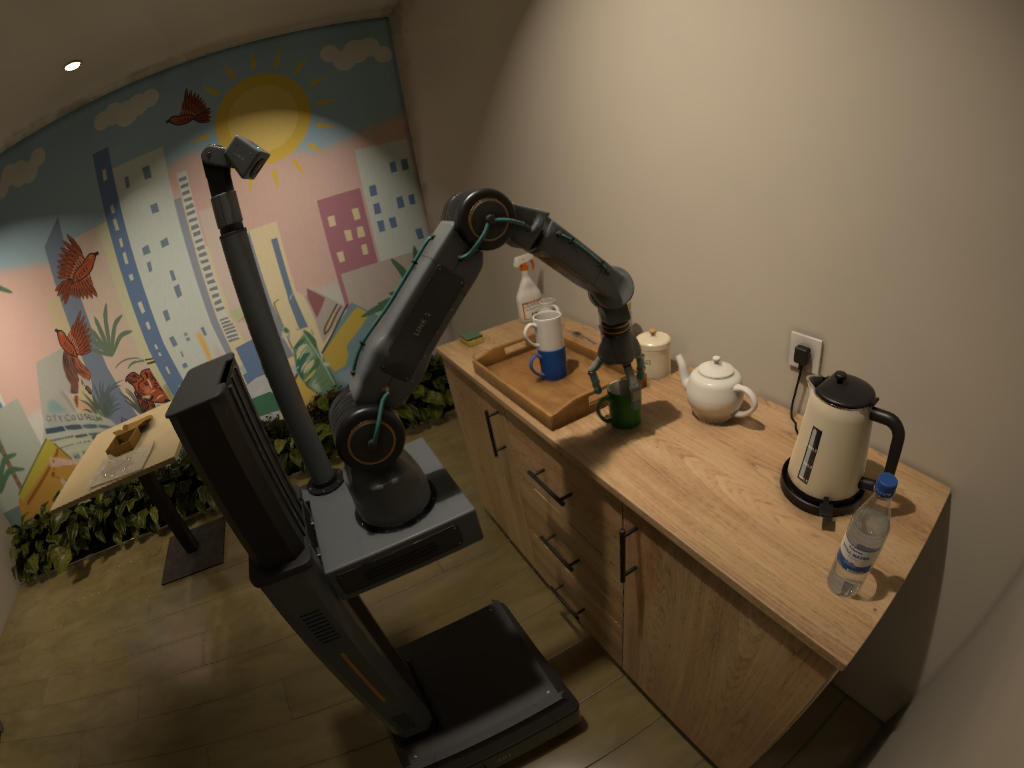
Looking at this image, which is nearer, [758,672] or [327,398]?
[758,672]

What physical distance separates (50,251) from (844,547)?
3.65 meters

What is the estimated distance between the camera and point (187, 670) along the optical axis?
4.393ft

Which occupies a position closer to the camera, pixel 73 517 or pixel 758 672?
pixel 758 672

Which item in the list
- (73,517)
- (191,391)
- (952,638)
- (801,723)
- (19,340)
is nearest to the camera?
(191,391)

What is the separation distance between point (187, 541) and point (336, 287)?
1.80 m

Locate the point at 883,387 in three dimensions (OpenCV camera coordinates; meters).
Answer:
(0.762, 0.007, 0.713)

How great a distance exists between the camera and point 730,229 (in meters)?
0.95

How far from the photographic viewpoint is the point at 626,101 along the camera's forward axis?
3.436 ft

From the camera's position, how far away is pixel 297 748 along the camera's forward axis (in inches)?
42.48

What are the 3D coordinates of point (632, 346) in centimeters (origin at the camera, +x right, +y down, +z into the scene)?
(25.1, -7.8, 92.0)

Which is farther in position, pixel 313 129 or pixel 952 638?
pixel 313 129

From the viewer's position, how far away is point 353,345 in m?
2.89

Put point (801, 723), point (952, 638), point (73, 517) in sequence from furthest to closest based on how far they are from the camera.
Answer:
1. point (73, 517)
2. point (801, 723)
3. point (952, 638)

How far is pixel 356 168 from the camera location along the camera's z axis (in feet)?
8.21

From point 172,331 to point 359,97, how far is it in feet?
6.12

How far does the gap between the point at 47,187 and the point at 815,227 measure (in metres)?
3.62

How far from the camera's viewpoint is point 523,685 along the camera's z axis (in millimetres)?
1056

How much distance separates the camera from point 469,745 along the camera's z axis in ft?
2.97

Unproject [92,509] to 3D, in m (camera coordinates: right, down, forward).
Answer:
(-2.782, 0.832, 2.013)

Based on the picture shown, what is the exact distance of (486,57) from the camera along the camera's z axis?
151.6 centimetres

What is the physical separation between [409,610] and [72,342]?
2653mm

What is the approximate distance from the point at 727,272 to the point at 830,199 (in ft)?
1.13
